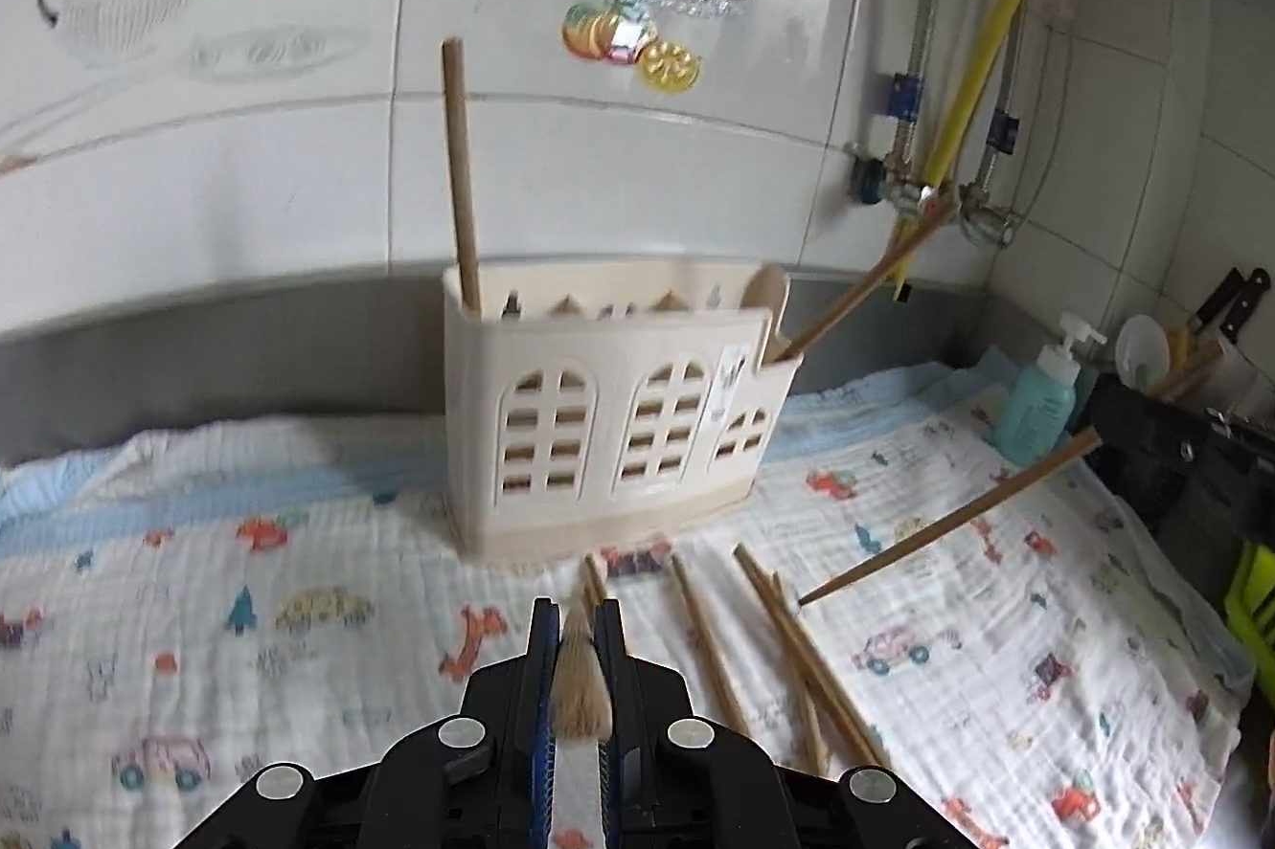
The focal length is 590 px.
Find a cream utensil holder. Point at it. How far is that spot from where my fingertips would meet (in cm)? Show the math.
Where the fingertips would meet: pixel (577, 621), depth ≈ 13.1 cm
Cream utensil holder: pixel (621, 434), depth ≈ 28.3 cm
Ahead = object depth - fingertip depth = 28.3 - 13.1 = 15.2 cm
Right of the fingertips ≈ 2.1 cm
Down from the fingertips ≈ -5.1 cm
Straight-line distance = √(ahead² + right² + down²) = √(15.2² + 2.1² + (-5.1)²) = 16.2 cm
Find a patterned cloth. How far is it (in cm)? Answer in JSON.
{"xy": [190, 615], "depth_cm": 24.8}
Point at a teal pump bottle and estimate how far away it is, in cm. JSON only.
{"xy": [1042, 405], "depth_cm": 43.2}
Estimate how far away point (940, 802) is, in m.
0.210
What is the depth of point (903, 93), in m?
0.348
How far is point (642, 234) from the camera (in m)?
0.397
